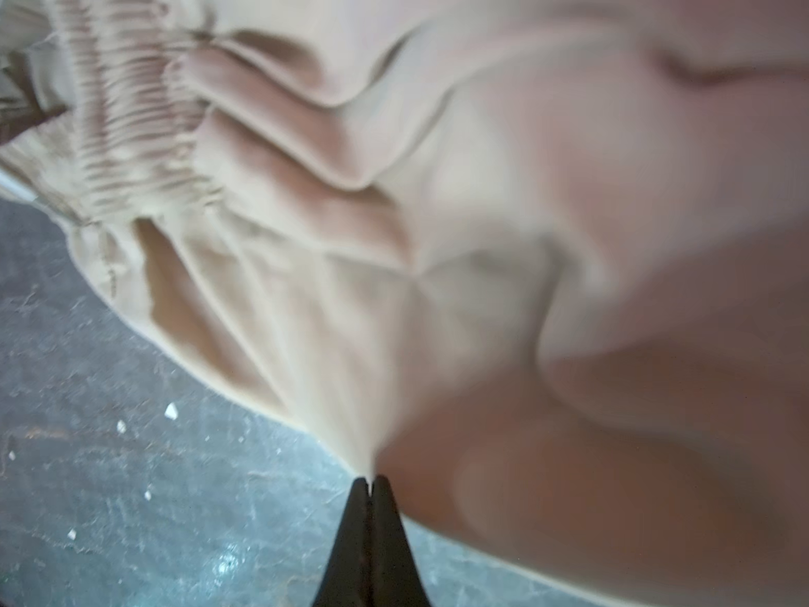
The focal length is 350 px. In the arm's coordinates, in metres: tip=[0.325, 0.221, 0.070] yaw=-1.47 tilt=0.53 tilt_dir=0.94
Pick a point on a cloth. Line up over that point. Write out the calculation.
Cloth: at (462, 147)
Where the gripper would land: (377, 474)
Gap right in the image ≈ 0.022 m
Gap up in the image ≈ 0.088 m
Image right, in the arm's axes = (cos(yaw), sin(yaw)) = (cos(-1.47), sin(-1.47)) = (0.101, -0.995)
Image up, in the arm's axes = (-sin(yaw), cos(yaw)) = (0.995, 0.101)
Move = gap right × image right + gap up × image up = 0.022 × (0.101, -0.995) + 0.088 × (0.995, 0.101) = (0.090, -0.013) m
New position = tip + move = (0.325, 0.221) + (0.090, -0.013) = (0.415, 0.208) m
Distance to move = √(0.090² + (-0.013)²) = 0.091 m
Lined up already (within 0.02 m)? 0.091 ≥ 0.02, so no
